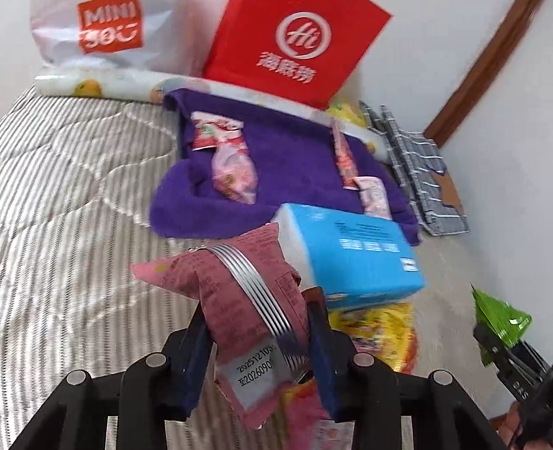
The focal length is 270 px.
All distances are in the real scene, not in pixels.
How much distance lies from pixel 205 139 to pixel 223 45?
0.182m

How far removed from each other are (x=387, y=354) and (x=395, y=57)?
2.116 feet

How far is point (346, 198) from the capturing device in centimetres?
37.6

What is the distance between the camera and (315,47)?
0.371 meters

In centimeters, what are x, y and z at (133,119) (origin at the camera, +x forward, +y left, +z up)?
(29.1, 17.6, 13.5)

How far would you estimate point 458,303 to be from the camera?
14.77 inches

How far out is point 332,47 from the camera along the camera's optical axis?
372 mm

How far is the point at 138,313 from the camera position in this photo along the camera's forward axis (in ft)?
0.548

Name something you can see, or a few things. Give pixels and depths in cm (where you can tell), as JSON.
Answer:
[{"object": "red paper bag", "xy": [295, 32], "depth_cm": 34.5}, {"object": "pink snack packet", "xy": [233, 287], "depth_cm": 9.6}, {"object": "striped bedspread", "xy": [41, 219], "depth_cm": 16.6}, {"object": "purple towel", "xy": [290, 152], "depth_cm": 38.2}, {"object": "blue tissue pack", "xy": [357, 250], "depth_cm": 22.2}, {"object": "white Miniso bag", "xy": [108, 10]}]

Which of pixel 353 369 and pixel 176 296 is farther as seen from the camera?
pixel 176 296

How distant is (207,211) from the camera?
8.31 inches

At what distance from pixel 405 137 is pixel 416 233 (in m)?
0.302

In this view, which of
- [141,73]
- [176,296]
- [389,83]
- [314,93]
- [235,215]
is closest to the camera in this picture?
[176,296]

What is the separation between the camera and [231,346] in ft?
0.303

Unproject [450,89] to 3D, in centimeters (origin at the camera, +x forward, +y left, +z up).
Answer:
(62.5, -52.8, 41.2)

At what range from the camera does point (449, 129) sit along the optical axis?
689 millimetres

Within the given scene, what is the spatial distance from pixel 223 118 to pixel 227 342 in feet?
1.017

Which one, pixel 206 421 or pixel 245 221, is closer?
pixel 206 421
